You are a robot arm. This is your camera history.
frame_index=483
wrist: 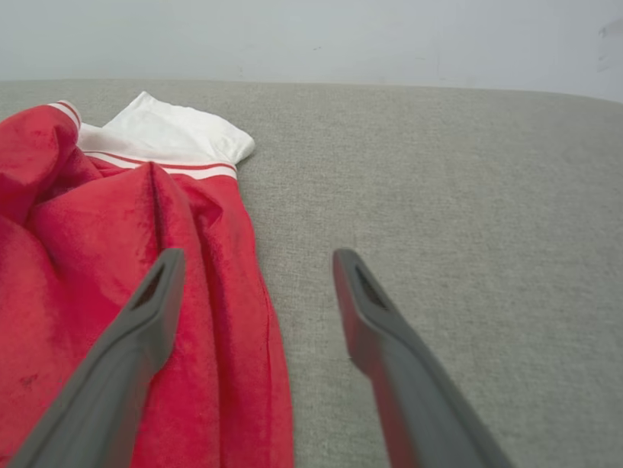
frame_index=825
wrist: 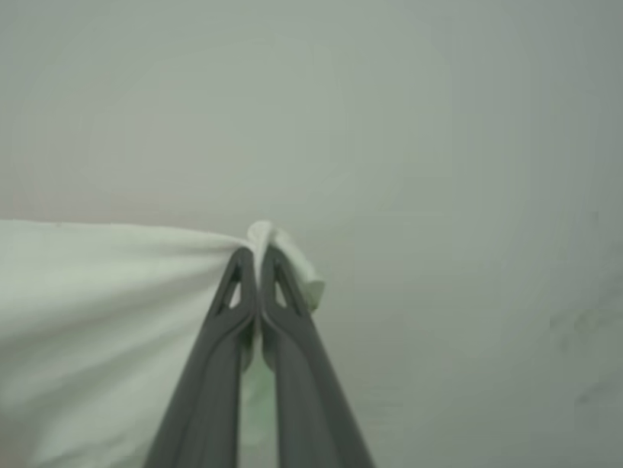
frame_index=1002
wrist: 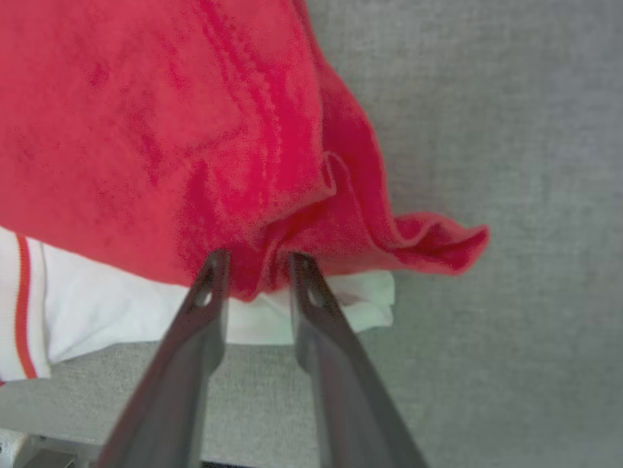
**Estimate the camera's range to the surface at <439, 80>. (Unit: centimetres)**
About 10.7 centimeters.

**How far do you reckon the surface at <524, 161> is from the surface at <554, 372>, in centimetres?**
It comes to 6.5 centimeters.

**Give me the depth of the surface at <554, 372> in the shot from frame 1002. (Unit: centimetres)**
Estimated at 12.2 centimeters.

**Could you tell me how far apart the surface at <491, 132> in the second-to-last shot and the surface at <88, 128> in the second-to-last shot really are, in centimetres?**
Just about 23.5 centimeters.

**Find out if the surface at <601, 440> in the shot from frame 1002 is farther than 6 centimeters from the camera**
yes

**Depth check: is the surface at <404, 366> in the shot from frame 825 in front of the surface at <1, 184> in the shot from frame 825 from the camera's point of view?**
no

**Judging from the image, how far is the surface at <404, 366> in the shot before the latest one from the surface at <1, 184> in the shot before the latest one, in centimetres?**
They're about 29.1 centimeters apart.

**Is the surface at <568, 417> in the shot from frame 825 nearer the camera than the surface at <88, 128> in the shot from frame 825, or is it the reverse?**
The surface at <88, 128> in the shot from frame 825 sits closer.

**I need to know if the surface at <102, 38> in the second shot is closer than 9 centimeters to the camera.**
no

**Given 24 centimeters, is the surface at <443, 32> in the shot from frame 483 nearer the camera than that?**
no

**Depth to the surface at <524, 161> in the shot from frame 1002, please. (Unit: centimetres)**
The depth is 11.1 centimeters.

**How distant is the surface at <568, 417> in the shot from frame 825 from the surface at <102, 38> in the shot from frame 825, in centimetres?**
Around 47.6 centimeters.

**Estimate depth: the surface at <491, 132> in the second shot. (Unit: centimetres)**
I'd say 24.6 centimeters.

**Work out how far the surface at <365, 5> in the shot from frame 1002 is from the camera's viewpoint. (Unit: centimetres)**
That's 10.6 centimeters.

